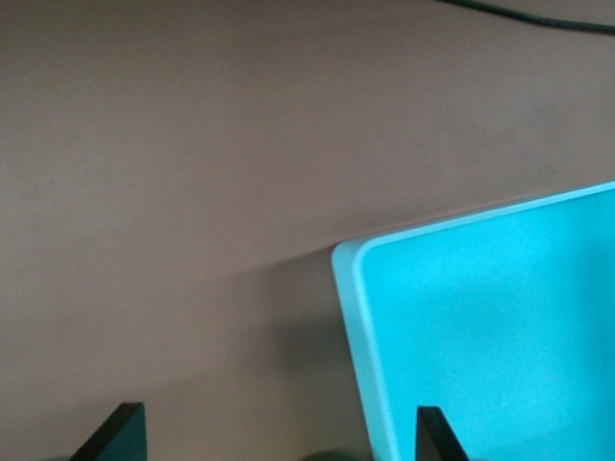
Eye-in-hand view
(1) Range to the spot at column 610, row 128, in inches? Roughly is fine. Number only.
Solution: 14
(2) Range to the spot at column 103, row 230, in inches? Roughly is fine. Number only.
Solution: 12
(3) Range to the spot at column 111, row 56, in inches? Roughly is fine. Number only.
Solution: 12
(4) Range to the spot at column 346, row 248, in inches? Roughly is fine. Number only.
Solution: 11
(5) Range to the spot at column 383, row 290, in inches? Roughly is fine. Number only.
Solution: 13
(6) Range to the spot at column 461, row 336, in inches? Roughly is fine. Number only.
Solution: 14
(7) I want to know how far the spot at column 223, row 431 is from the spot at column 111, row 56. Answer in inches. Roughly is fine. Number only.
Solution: 11
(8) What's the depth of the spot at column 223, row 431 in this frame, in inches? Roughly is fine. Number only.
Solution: 13
